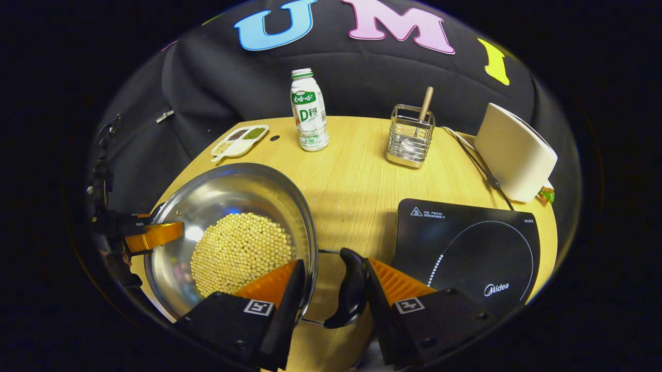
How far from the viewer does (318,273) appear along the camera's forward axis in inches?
7.05

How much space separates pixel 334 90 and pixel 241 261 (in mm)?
639

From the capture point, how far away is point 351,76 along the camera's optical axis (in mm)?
459

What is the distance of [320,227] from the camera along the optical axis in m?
0.227

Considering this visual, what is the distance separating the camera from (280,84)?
503mm

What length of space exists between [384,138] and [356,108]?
0.930 feet

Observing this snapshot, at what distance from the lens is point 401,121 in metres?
0.236

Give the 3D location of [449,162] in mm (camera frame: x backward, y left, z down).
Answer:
(-300, -261, -69)

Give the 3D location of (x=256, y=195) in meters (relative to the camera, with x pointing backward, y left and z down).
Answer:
(-0.209, 0.102, 0.009)

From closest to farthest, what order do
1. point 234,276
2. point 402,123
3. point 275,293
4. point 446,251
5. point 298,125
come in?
point 275,293, point 446,251, point 234,276, point 402,123, point 298,125

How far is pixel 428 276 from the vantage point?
117 millimetres

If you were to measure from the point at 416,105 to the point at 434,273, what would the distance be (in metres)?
0.626

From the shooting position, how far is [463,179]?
26.1cm

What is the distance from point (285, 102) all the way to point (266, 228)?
0.599 meters

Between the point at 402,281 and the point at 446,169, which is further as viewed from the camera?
the point at 446,169

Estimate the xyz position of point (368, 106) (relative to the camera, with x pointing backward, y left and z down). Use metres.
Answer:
(-0.547, -0.137, -0.358)

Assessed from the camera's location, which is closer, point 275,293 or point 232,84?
point 275,293

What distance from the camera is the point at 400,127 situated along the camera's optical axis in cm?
25.6

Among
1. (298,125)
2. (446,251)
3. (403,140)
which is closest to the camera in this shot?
(446,251)

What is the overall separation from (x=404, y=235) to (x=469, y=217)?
0.319ft

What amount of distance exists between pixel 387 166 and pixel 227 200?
0.287m

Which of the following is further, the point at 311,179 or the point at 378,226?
the point at 311,179

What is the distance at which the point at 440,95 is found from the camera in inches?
16.81
